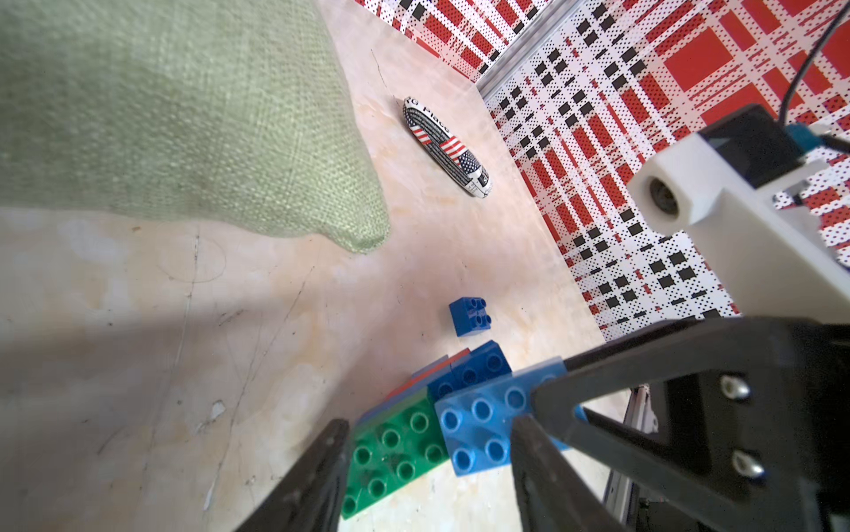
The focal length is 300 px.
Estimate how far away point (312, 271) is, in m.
0.208
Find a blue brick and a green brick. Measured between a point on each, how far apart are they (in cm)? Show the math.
Blue brick: pixel (470, 318), depth ~ 28.1 cm
Green brick: pixel (399, 444), depth ~ 14.8 cm
Offset in the image plane ~ 6.4 cm
Depth offset = 28.1 - 14.8 = 13.3 cm
Straight-line distance = sqrt(offset in the image plane**2 + depth offset**2) = sqrt(6.4**2 + 13.3**2) = 14.8 cm
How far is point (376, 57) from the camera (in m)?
0.412
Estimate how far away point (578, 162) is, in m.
0.641
